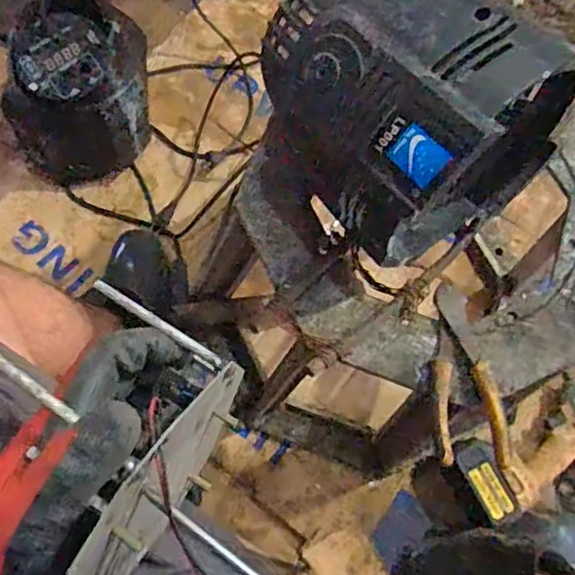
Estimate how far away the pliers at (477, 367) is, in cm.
53.4
